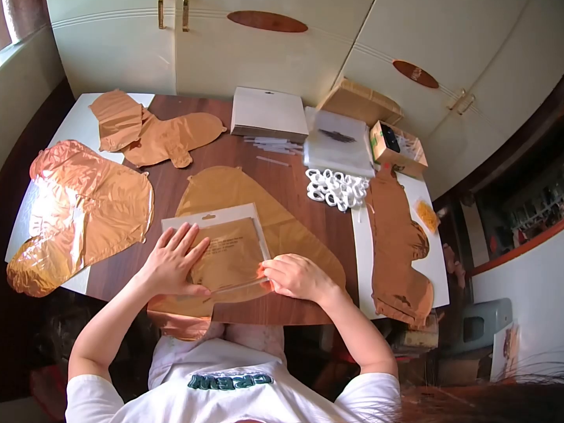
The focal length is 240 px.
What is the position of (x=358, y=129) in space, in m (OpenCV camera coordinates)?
(0.245, -0.251, 0.696)

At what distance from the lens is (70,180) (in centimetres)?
39.9

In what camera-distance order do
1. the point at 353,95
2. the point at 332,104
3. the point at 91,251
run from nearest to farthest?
the point at 91,251 → the point at 353,95 → the point at 332,104

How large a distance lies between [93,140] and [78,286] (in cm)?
37.9

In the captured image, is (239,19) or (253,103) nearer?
(239,19)

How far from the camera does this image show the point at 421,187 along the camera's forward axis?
71.9 cm

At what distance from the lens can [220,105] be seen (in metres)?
0.62

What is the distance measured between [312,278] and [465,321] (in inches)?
73.82

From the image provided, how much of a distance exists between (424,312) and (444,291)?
0.390 feet

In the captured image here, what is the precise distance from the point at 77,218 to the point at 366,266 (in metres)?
0.66

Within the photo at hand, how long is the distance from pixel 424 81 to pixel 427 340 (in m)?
0.87

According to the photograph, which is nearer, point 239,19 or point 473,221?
point 239,19

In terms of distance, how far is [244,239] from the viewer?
1.533 ft

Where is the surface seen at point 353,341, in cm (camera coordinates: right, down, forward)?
(13.7, 24.2, 38.7)

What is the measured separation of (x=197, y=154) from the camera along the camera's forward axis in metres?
0.53

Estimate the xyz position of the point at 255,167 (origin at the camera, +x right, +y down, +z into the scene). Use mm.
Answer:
(-61, -104, 556)

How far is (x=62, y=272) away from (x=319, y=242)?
55.5 cm

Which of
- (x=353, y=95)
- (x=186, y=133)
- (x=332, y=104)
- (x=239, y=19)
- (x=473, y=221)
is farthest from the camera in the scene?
(x=473, y=221)

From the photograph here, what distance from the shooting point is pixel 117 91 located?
0.55m

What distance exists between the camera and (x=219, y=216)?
0.48m

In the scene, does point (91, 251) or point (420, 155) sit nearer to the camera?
point (91, 251)

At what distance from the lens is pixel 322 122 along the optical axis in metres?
0.69

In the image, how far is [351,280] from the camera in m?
0.50
